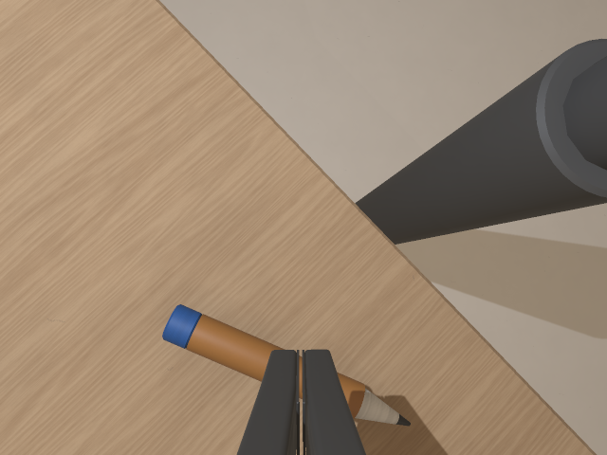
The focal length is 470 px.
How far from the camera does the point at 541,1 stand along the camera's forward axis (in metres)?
1.10

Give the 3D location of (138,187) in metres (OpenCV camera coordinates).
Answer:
(-0.086, -0.021, 0.244)

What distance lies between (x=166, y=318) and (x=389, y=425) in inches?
5.07

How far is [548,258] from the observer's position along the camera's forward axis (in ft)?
3.41

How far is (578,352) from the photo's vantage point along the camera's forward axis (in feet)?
3.37

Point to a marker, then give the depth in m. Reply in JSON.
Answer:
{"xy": [255, 359], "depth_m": 0.223}

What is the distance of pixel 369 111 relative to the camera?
1033 millimetres

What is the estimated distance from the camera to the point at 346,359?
0.806ft

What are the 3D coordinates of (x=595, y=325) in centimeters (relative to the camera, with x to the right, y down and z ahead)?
(64.8, 21.8, 103.5)

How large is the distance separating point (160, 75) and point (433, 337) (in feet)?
0.67

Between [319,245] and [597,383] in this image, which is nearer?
[319,245]

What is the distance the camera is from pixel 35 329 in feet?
0.76

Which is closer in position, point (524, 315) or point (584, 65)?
point (584, 65)

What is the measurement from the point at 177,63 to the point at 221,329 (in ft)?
0.47

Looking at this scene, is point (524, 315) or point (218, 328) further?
point (524, 315)

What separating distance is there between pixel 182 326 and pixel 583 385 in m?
1.08

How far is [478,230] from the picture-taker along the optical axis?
3.382ft

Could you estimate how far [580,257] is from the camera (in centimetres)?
104.7
